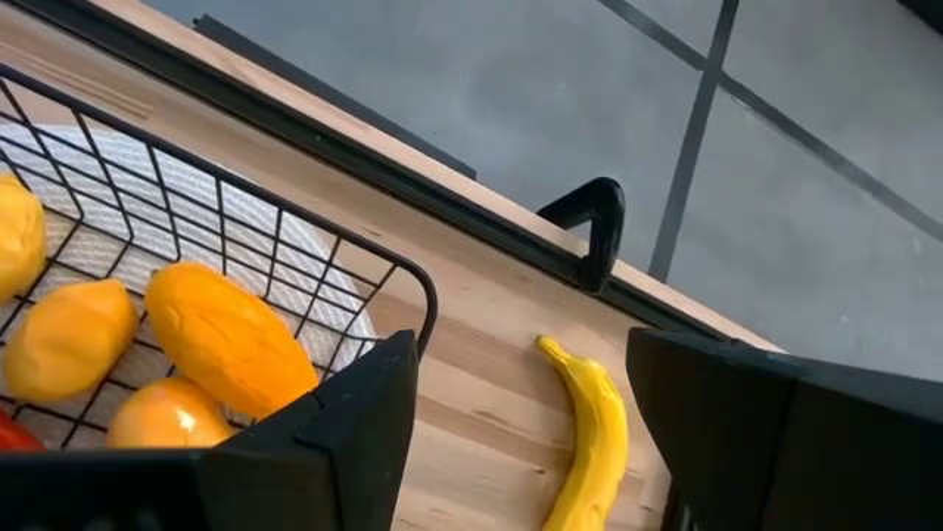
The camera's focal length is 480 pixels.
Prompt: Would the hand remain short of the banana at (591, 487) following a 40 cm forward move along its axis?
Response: No.

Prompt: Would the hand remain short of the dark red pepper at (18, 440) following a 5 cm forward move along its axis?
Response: Yes.

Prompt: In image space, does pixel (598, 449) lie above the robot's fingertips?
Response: No.

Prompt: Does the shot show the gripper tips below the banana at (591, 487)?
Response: No.

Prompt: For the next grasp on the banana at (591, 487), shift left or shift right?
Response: Right.

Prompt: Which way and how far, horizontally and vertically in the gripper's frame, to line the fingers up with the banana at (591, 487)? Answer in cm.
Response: Right by 7.2 cm, down by 21.5 cm.

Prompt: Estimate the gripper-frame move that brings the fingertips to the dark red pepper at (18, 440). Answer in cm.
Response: Left by 24.0 cm, down by 10.8 cm, forward by 9.5 cm.

